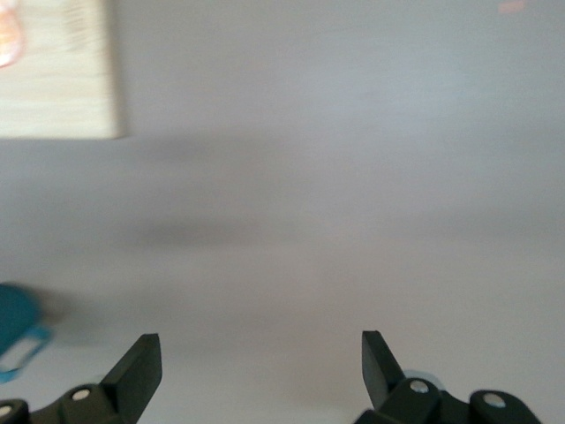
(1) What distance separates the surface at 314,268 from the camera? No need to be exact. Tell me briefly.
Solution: Maybe 43 centimetres.
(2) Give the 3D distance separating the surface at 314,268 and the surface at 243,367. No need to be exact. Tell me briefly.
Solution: Somewhere around 18 centimetres.
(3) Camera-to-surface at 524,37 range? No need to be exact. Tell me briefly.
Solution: Approximately 35 centimetres.
